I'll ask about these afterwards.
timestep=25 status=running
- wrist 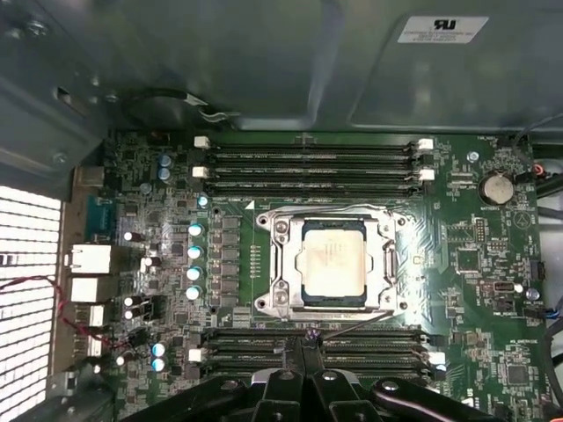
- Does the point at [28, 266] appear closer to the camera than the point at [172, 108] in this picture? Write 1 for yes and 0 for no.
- 1
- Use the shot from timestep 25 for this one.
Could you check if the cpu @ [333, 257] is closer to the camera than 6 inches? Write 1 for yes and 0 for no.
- 0
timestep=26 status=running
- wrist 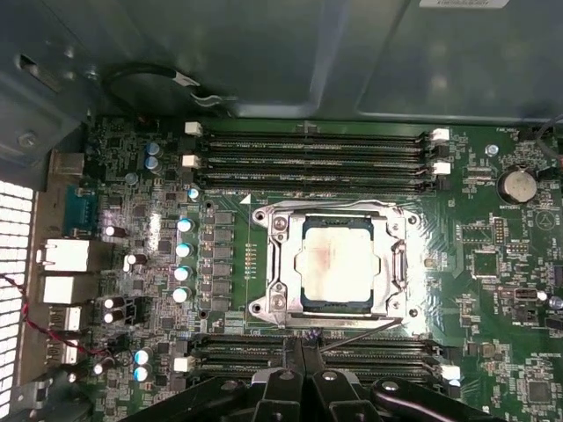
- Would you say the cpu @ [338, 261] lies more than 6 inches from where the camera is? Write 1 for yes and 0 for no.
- 1
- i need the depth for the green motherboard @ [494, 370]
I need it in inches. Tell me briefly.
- 8.2 inches or so.
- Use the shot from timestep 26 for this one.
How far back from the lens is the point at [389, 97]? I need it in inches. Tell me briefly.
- 7.7 inches from the camera.
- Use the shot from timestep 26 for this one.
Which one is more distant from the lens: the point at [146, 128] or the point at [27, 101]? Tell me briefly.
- Probably the point at [146, 128].
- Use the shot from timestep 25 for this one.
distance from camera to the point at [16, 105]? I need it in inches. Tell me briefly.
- Roughly 5.4 inches from the viewpoint.
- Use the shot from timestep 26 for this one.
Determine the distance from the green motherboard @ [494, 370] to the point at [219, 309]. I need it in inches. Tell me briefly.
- I get 6.6 inches.
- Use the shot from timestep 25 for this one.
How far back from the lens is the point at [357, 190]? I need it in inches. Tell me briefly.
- I'd say 9.4 inches.
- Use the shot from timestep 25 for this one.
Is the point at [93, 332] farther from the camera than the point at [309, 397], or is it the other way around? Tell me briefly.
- The point at [93, 332], I'd say.
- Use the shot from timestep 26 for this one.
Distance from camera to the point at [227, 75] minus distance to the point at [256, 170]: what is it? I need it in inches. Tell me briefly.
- Looks like -1.5 inches.
